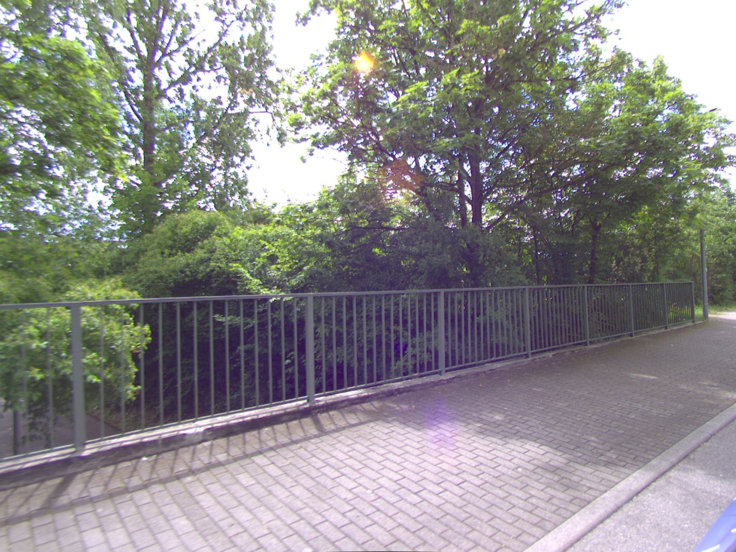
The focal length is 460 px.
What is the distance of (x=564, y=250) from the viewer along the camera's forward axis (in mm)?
9418

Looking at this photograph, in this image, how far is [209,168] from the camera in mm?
19172

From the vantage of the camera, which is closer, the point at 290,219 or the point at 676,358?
the point at 676,358

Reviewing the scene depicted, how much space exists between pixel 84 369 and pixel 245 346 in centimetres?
1028

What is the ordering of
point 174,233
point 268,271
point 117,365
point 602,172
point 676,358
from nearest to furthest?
point 676,358, point 602,172, point 268,271, point 174,233, point 117,365

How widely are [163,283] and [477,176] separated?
7.98 m

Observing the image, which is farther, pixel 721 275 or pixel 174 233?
pixel 721 275

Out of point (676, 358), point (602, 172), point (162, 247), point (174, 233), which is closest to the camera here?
point (676, 358)

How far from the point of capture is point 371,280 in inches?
358

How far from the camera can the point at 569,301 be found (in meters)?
9.60

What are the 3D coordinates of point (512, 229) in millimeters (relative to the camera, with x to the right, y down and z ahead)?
(3726, -1151, 11611)

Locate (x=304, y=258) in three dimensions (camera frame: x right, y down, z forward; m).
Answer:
(-1.49, -0.41, 10.80)

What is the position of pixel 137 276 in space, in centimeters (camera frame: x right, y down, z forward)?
(-571, 1, 1157)

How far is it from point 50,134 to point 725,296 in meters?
24.7

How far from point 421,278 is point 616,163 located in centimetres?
603

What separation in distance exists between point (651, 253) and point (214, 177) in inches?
695

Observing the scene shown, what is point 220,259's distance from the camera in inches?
455

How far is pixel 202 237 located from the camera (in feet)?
43.3

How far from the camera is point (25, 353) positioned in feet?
13.8

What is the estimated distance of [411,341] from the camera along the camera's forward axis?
8.07m

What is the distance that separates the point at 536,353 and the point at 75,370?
17.1 metres

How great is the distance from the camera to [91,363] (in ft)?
53.7

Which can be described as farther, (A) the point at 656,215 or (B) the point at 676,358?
(A) the point at 656,215
